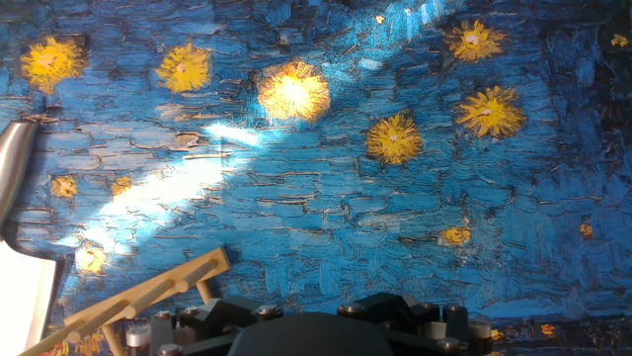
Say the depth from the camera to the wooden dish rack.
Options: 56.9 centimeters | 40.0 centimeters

40.0 centimeters

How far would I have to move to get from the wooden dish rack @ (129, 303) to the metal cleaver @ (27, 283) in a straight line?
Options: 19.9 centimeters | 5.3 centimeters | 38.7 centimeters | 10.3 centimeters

10.3 centimeters

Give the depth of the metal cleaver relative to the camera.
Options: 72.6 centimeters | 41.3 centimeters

41.3 centimeters

